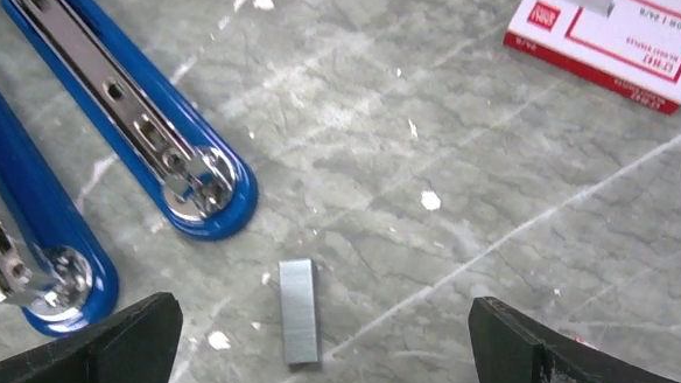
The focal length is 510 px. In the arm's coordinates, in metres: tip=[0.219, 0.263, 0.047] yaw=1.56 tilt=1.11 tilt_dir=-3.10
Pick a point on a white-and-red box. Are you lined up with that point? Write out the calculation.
White-and-red box: pixel (612, 29)
Where the gripper would land, going straight down: (338, 321)
Gap right in the image ≈ 0.103 m
Gap up in the image ≈ 0.104 m
Image right, in the arm's axes = (cos(yaw), sin(yaw)) = (cos(1.56), sin(1.56)) = (0.011, 1.000)
Image up, in the arm's axes = (-sin(yaw), cos(yaw)) = (-1.000, 0.011)
Move = gap right × image right + gap up × image up = 0.103 × (0.011, 1.000) + 0.104 × (-1.000, 0.011) = (-0.103, 0.104) m
Target = tip + move = (0.219, 0.263) + (-0.103, 0.104) = (0.116, 0.367) m
Length of the move = √((-0.103)² + 0.104²) = 0.146 m
Lined up (within 0.02 m)? 0.146 ≥ 0.02, so no
